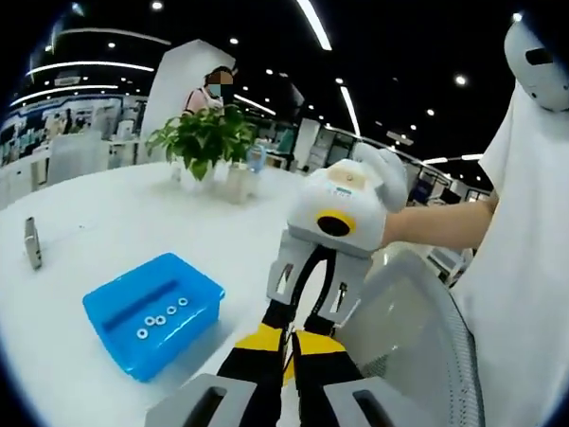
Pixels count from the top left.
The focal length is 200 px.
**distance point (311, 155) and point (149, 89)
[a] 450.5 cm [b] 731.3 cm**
[a] 450.5 cm

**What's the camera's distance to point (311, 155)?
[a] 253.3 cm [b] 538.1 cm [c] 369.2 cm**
[b] 538.1 cm

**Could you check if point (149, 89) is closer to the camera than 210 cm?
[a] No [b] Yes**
[a] No

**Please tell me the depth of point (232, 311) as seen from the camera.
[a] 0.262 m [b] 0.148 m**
[a] 0.262 m

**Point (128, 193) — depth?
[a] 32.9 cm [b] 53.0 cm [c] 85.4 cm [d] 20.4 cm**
[b] 53.0 cm

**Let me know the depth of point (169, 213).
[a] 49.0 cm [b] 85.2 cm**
[a] 49.0 cm

